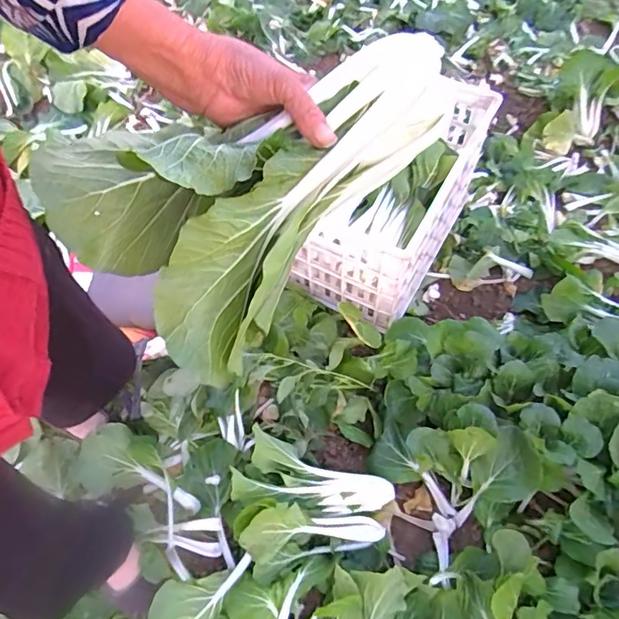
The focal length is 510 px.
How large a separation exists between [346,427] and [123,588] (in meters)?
0.495

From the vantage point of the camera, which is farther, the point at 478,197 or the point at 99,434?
the point at 478,197

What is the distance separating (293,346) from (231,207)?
806mm

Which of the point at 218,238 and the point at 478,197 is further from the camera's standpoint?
the point at 478,197

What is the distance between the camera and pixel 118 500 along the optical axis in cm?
98.5

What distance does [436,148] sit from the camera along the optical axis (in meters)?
1.000

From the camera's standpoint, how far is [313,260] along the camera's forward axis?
109.6cm

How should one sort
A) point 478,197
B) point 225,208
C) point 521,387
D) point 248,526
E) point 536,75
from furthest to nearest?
point 536,75 > point 478,197 > point 521,387 > point 248,526 > point 225,208

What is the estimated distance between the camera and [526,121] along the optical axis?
156.7 cm

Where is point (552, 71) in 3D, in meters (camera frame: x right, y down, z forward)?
(0.773, -0.759, 1.641)

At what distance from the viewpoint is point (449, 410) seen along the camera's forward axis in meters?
0.946

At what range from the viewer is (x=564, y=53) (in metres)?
1.650

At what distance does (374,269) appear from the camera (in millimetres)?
1010

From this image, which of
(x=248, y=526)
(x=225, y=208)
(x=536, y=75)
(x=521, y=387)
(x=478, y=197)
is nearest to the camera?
(x=225, y=208)

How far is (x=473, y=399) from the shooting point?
930mm

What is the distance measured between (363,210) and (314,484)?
0.557 m

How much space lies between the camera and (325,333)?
3.764ft

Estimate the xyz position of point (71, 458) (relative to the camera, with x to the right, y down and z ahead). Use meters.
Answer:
(-0.483, 0.301, 1.044)

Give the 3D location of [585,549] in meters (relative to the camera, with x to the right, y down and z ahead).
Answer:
(0.443, 0.386, 0.828)

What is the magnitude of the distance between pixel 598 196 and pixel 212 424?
1.184 metres

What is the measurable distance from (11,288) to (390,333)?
0.914 m

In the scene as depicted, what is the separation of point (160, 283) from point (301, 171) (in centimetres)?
13.1

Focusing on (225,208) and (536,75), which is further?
(536,75)
